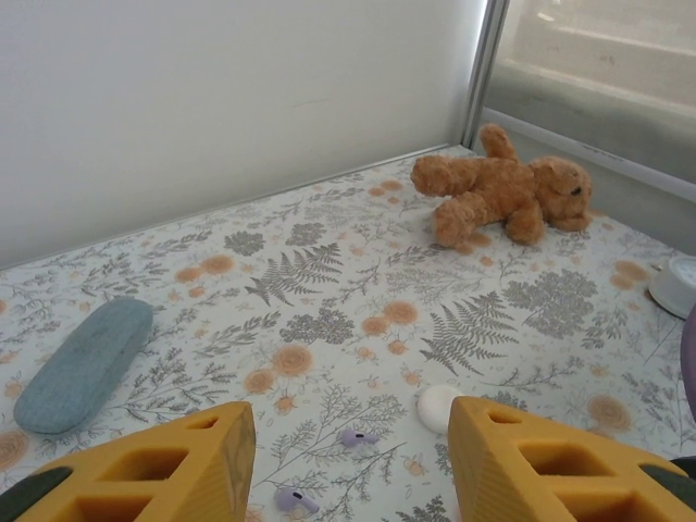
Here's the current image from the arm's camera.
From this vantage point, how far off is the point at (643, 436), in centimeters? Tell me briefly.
Maybe 40.7 centimeters.

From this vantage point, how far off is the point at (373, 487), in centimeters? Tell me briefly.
Maybe 35.6 centimeters.

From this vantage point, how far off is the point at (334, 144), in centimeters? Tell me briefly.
Maybe 83.3 centimeters.

